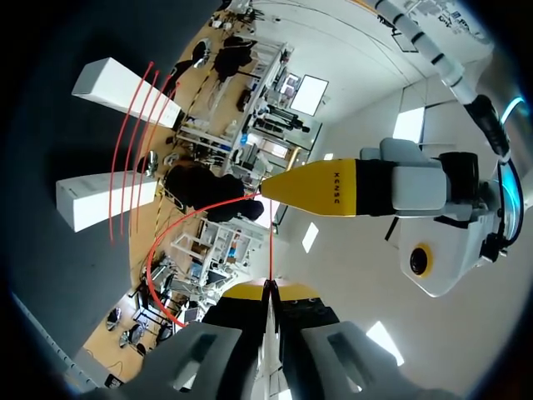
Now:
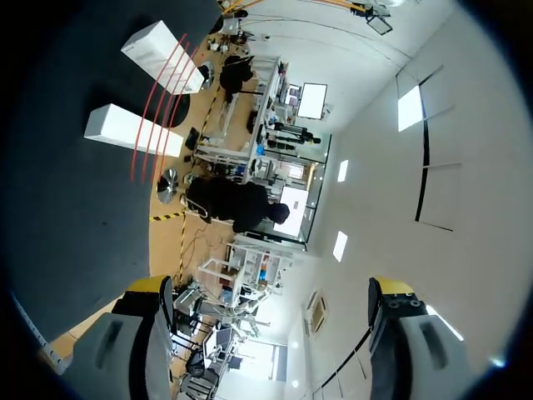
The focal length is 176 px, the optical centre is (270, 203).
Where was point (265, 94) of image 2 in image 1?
[261, 81]
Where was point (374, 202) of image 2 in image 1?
hidden
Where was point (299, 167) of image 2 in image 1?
[283, 147]
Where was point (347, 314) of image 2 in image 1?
hidden
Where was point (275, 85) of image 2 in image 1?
[273, 74]
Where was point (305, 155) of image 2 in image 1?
[291, 139]
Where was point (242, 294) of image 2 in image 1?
[211, 269]
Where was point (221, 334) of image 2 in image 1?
[189, 313]
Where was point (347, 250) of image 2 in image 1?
[316, 245]
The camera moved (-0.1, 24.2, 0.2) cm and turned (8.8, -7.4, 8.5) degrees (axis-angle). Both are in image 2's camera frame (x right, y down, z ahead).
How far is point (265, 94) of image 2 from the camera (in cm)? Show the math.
Match in image 1: (261, 81)
Lens distortion: too large to triangulate
Depth ≈ 179.3 cm
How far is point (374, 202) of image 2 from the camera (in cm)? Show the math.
Match in image 1: hidden, so can't triangulate
Depth ≈ 252.6 cm
